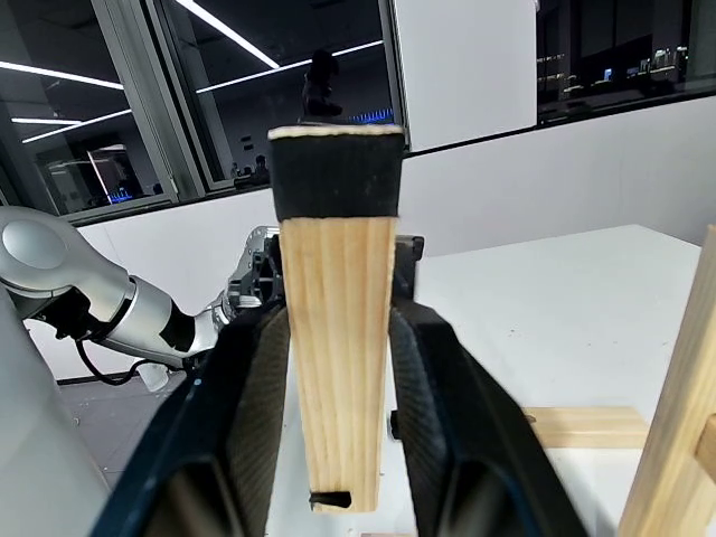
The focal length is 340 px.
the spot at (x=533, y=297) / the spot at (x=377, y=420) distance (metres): 0.561
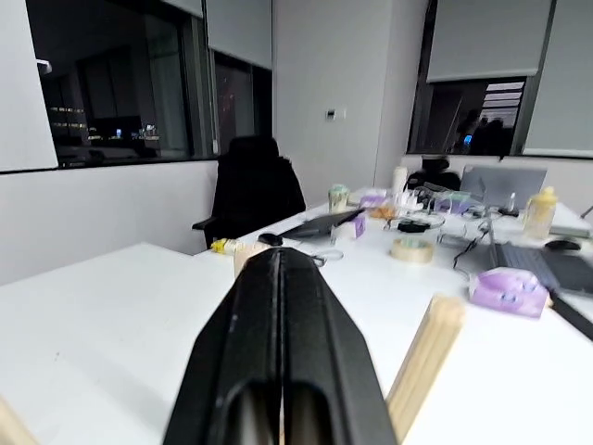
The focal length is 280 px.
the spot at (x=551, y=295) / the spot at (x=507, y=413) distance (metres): 0.424
